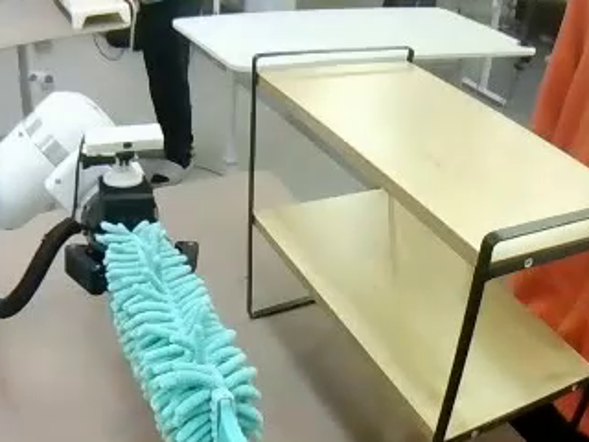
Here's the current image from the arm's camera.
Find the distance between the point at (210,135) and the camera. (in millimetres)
3316

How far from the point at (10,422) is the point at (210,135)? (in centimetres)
268.2

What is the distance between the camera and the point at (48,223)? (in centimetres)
108.9

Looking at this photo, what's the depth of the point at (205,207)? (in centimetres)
114.5

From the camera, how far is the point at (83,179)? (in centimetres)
68.1

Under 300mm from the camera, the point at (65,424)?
No

